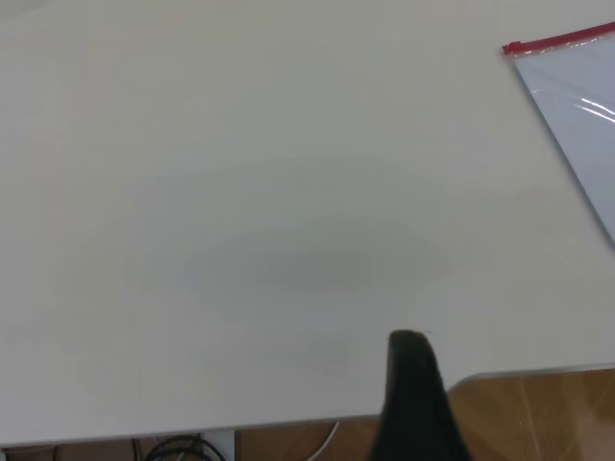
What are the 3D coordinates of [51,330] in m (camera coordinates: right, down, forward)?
(-0.215, 0.076, 0.486)

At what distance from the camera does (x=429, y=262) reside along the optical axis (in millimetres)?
507

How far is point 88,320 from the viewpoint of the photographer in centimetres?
48.9

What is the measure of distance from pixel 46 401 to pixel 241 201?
0.743 feet

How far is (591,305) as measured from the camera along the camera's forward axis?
48.8 centimetres

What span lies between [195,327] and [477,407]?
101.6 cm

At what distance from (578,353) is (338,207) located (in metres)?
0.229

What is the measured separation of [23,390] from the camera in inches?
18.35

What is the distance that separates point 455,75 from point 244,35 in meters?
0.220

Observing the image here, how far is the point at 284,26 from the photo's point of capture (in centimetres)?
61.9

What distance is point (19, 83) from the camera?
0.594 metres

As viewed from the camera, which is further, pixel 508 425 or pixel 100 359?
pixel 508 425

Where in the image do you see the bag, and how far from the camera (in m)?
[581,115], 0.566 m

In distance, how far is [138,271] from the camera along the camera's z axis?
506 millimetres

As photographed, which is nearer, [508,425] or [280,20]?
[280,20]

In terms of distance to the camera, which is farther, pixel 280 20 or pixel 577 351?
pixel 280 20

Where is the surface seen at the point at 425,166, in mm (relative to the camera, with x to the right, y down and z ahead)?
(103, -66, 547)

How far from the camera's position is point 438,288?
1.628 feet
